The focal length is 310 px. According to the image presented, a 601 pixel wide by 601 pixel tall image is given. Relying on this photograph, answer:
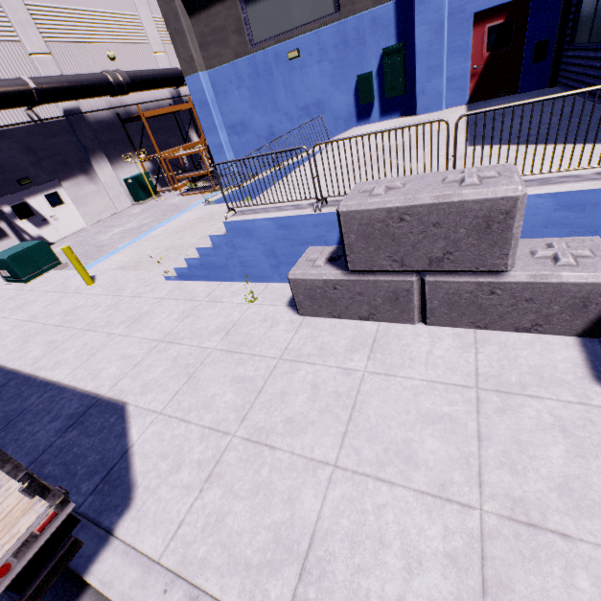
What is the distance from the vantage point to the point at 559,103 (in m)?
7.77

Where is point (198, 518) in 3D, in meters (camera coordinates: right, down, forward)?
(-0.97, 2.08, 2.92)

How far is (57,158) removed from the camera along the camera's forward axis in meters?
15.5

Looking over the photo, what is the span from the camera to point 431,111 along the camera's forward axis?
11397 millimetres

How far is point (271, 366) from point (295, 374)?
0.42 m

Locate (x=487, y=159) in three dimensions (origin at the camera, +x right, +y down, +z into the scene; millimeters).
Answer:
(3249, -2447, 5353)

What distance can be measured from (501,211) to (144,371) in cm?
536

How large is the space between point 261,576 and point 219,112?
56.7ft

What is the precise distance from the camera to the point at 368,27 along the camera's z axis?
11.1m

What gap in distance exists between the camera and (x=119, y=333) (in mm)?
6169

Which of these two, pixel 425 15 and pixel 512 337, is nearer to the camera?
pixel 512 337

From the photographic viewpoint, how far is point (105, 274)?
9255 millimetres

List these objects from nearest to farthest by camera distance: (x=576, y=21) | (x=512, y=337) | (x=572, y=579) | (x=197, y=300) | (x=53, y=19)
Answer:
1. (x=572, y=579)
2. (x=512, y=337)
3. (x=197, y=300)
4. (x=576, y=21)
5. (x=53, y=19)

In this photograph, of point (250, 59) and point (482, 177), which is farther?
point (250, 59)

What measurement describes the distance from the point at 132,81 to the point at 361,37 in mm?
13347

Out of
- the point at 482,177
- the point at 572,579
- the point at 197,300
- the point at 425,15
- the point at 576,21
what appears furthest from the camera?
the point at 425,15

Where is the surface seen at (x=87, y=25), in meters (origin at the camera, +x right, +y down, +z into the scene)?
(-11.44, -14.78, 16.46)

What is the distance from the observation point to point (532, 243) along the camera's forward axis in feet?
12.9

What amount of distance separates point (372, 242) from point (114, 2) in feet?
79.9

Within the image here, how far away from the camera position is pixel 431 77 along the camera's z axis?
426 inches

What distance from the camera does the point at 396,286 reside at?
4163 millimetres

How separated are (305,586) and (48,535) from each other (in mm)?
1902
